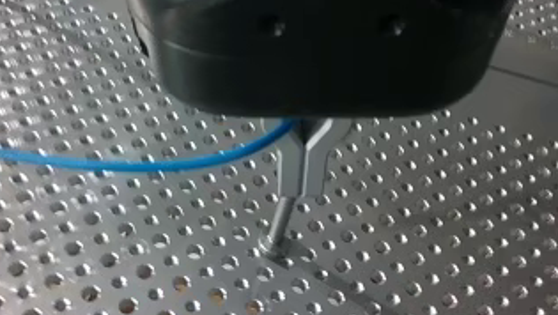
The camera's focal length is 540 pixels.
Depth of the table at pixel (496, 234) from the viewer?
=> about 13.1in
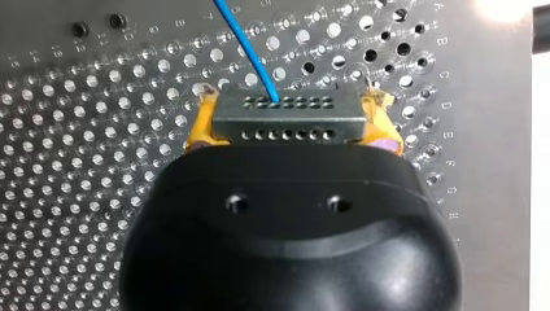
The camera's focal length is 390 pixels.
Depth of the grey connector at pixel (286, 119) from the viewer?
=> about 4.7in
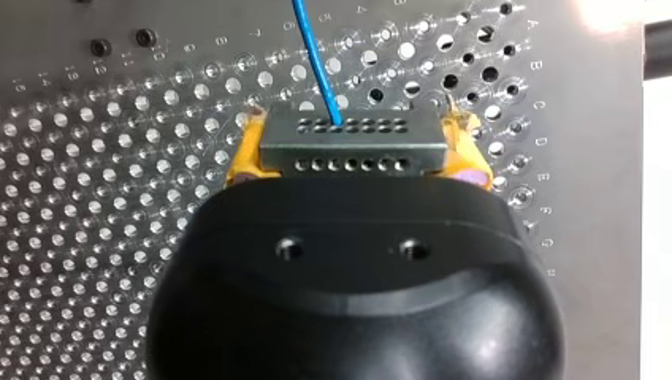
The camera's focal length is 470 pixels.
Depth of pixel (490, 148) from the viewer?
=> about 10.4in
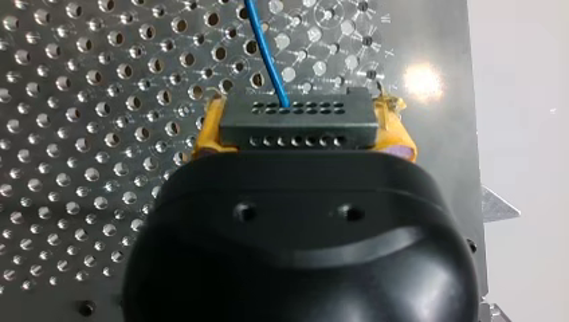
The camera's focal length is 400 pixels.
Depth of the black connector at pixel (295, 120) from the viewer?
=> about 4.7in
